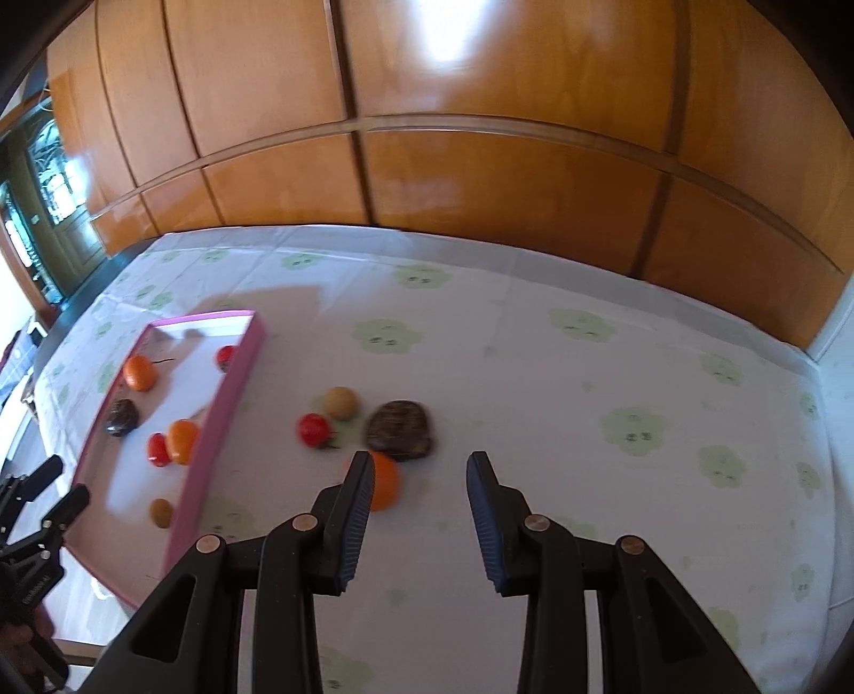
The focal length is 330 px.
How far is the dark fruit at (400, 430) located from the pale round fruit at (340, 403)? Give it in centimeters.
5.4 centimeters.

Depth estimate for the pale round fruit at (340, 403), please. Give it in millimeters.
243 millimeters.

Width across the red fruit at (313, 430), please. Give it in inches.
1.1 inches.

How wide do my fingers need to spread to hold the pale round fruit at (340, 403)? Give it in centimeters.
3.0 centimeters.

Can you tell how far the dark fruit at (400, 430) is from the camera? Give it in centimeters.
22.1 centimeters.

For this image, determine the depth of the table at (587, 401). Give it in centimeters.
24.6 centimeters.

